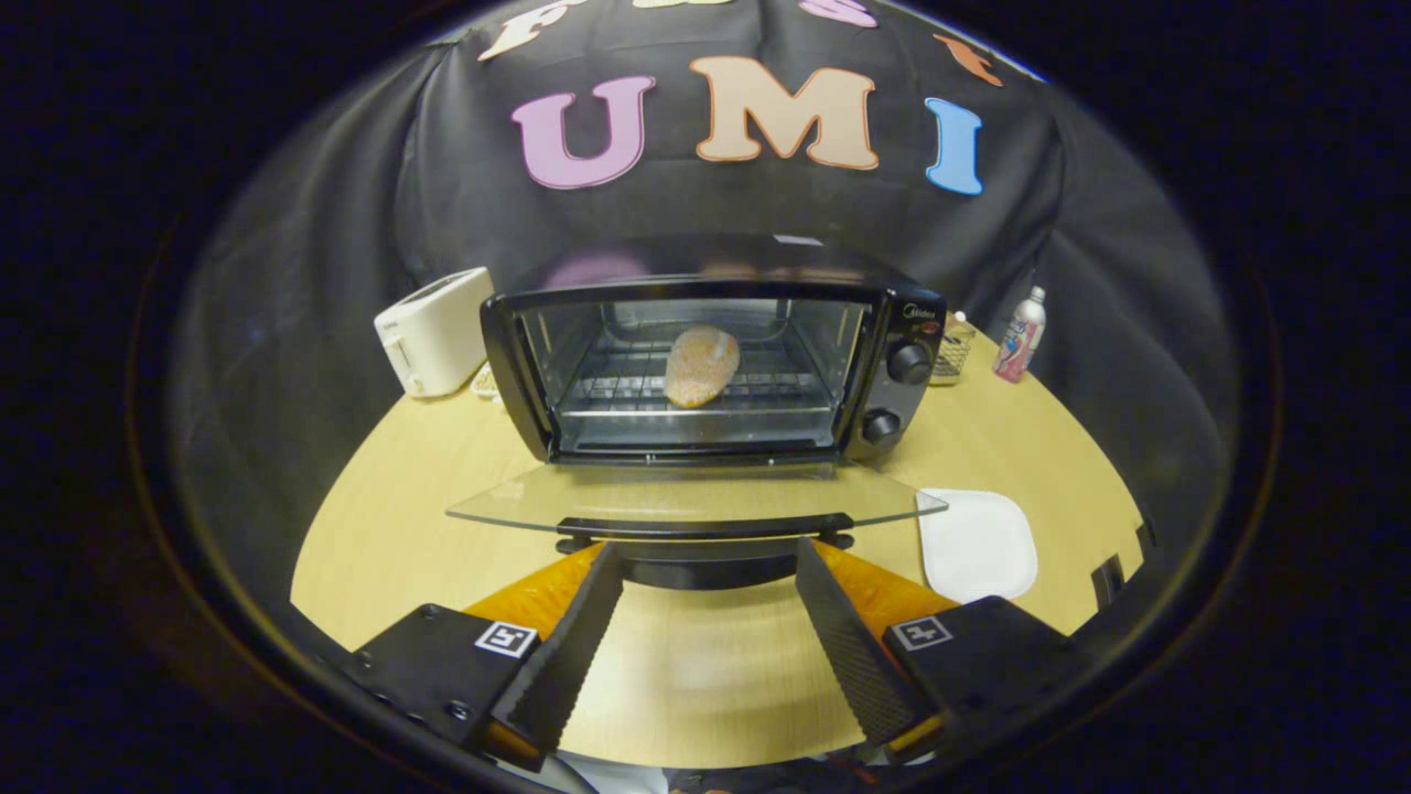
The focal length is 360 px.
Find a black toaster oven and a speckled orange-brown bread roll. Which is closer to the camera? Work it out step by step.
Black toaster oven: pixel (882, 364), depth ≈ 24.0 cm
Speckled orange-brown bread roll: pixel (700, 364), depth ≈ 26.9 cm
Depths: 24.0 < 26.9
Answer: black toaster oven
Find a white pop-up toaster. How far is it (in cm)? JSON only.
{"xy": [435, 331], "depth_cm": 36.7}
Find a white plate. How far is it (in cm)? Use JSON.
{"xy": [976, 543], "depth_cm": 23.2}
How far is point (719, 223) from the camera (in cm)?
60.7
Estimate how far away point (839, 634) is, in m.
0.082
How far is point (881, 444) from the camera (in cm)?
28.7
